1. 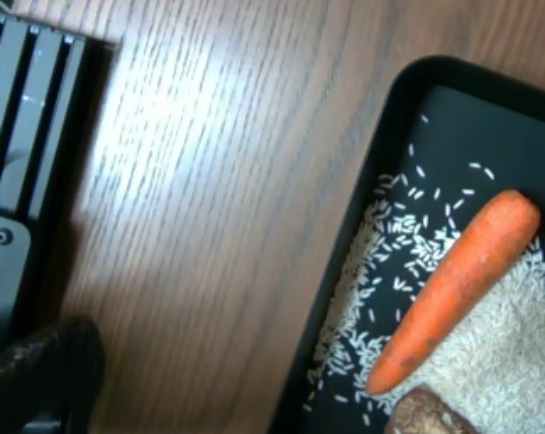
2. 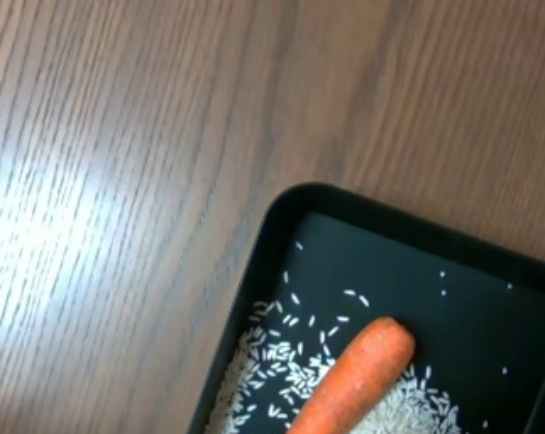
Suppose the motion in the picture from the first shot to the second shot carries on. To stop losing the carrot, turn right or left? Left
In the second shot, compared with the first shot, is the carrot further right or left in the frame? Left
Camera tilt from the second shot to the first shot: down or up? Down
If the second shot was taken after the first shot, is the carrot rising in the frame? No
